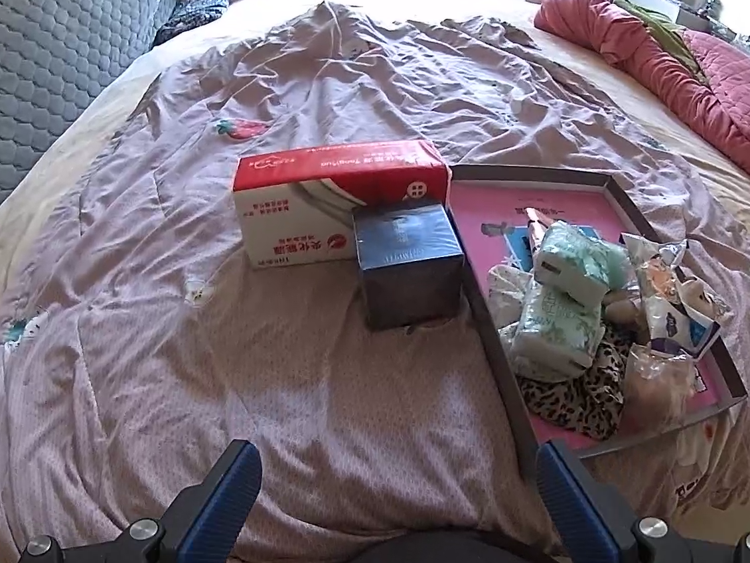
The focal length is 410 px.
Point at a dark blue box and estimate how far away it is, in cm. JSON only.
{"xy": [409, 268], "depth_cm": 27.9}
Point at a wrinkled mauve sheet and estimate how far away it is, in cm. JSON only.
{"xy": [380, 89], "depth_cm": 54.5}
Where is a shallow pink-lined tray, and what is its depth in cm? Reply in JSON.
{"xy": [599, 184], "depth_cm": 42.4}
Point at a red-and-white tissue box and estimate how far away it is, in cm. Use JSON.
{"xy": [312, 202], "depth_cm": 30.4}
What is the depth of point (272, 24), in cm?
82.3
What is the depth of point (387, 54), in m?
0.625
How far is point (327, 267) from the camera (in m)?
0.349
